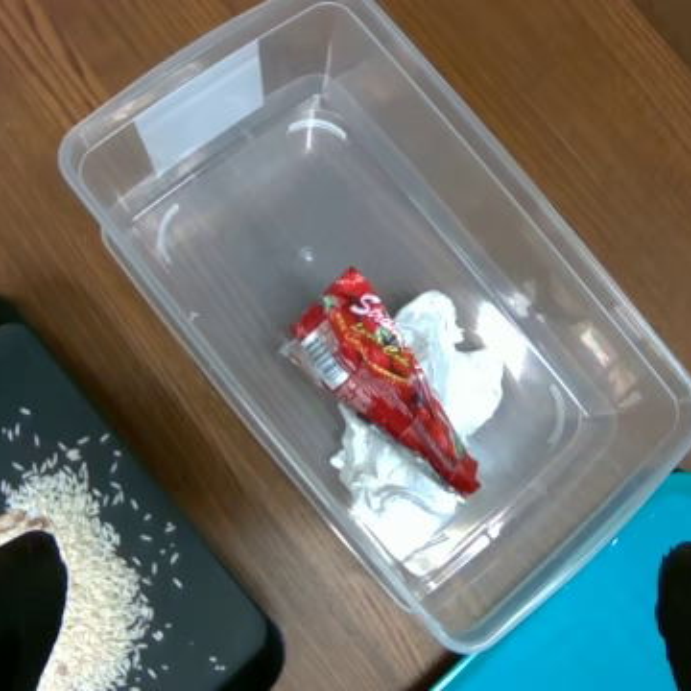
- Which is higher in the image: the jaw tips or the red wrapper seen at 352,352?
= the red wrapper seen at 352,352
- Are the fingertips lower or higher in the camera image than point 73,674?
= higher
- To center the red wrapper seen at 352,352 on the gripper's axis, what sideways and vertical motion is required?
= 0.7 cm to the left, then 7.8 cm down
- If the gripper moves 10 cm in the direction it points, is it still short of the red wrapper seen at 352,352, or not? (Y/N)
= Y
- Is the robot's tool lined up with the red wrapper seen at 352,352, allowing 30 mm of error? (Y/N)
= N
